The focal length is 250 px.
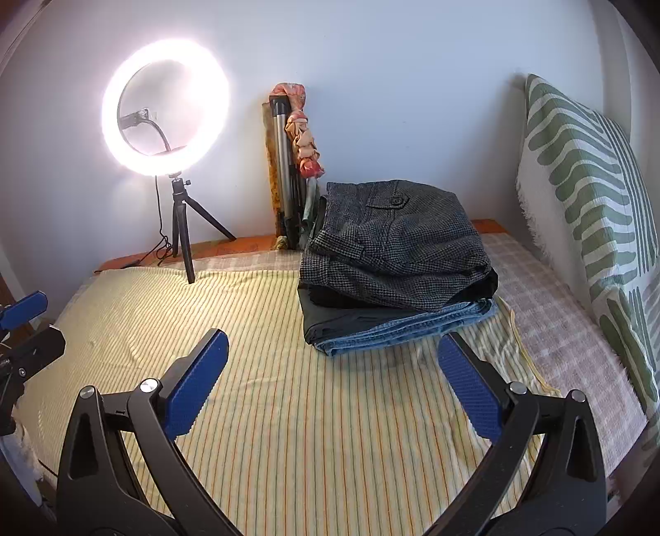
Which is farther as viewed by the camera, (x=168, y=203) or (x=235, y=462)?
(x=168, y=203)

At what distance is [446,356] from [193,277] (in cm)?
46.3

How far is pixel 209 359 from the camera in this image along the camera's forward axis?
0.09 meters

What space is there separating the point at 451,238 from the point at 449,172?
0.33 metres

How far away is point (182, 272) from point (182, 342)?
0.19 meters

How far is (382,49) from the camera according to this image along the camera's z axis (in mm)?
348

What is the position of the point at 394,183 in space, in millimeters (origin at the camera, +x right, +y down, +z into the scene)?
(108, -131, 399)

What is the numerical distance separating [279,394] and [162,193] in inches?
20.27

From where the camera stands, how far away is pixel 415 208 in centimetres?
33.3

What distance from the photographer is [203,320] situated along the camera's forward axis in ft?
1.15

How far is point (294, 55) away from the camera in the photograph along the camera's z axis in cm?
34.9

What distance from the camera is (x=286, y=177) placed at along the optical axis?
43.2 centimetres

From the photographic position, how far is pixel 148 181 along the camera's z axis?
0.47 meters

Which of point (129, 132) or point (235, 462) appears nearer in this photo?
point (235, 462)

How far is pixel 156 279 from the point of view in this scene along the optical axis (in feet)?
1.47

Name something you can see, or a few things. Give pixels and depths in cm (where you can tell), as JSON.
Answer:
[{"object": "small tripod", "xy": [182, 231], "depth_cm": 43.0}, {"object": "green-patterned pillow", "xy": [586, 198]}, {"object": "striped yellow bed sheet", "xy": [289, 412], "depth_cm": 23.4}, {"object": "cloth", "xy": [302, 137], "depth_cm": 39.5}, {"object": "lit ring light", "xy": [165, 107]}]

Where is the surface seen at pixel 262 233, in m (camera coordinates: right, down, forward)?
(-0.156, -0.064, 0.568)

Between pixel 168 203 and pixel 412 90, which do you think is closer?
pixel 412 90
